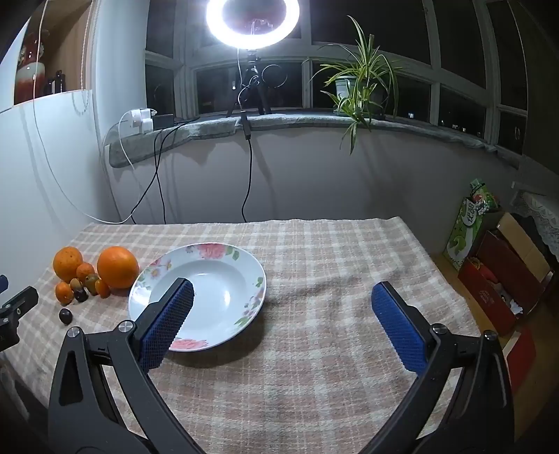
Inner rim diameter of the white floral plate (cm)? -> 16 centimetres
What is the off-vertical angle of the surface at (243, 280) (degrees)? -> 60 deg
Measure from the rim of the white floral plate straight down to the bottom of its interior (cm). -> 3 centimetres
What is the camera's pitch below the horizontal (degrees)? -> 31 deg
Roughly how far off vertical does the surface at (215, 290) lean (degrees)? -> 87 deg
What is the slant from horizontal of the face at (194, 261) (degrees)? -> 34 deg
